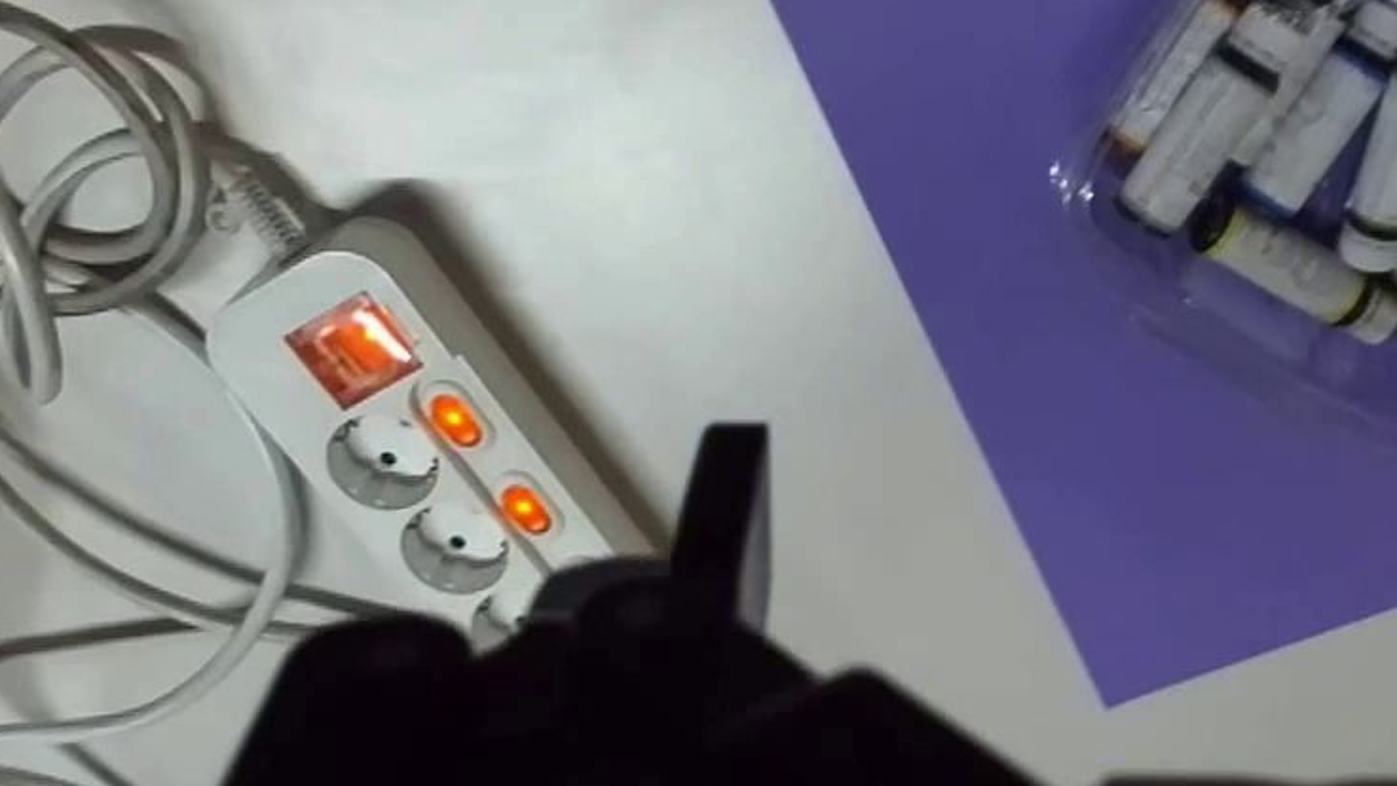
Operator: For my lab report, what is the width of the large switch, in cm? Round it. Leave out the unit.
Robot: 4
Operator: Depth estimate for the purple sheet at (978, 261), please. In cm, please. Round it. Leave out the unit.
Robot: 51
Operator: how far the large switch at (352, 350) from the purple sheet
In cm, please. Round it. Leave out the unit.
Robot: 22
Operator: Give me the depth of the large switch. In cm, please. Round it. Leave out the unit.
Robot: 47
